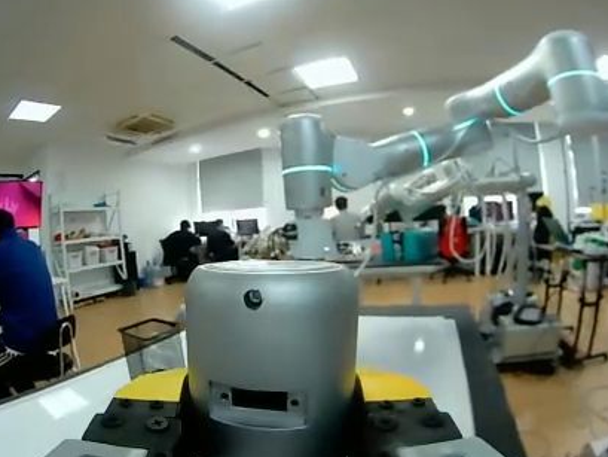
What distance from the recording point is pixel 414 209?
1708 millimetres

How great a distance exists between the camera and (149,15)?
1.76 meters

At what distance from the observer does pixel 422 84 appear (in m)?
3.55

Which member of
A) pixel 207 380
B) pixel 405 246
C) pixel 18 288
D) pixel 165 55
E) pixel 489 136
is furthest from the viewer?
pixel 165 55

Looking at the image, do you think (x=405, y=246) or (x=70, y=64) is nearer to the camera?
(x=405, y=246)

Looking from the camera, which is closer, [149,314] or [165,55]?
[165,55]

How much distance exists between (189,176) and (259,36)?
4160 mm

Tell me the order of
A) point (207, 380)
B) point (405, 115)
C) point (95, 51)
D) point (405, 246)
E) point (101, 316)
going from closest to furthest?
point (207, 380), point (405, 246), point (95, 51), point (101, 316), point (405, 115)

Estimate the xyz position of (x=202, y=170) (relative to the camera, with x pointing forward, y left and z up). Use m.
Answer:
(5.835, 1.952, 1.140)

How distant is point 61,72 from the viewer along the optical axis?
81.24 inches

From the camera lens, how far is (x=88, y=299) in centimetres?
393.7

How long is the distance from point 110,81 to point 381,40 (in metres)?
2.75

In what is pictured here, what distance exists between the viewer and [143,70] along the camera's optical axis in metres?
2.55

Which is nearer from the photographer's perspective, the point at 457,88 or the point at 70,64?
the point at 70,64

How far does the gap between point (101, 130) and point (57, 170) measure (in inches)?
40.01

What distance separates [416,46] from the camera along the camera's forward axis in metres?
2.66

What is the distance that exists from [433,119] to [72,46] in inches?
195.18

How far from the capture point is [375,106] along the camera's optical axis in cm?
412.3

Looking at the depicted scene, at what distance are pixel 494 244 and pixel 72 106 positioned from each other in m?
5.80

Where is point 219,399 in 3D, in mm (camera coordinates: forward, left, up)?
(73, 22, -46)

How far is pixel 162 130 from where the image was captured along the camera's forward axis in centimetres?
436.2

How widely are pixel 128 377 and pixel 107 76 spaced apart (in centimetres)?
317.3

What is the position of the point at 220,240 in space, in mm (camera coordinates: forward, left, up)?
(5526, 1493, -213)
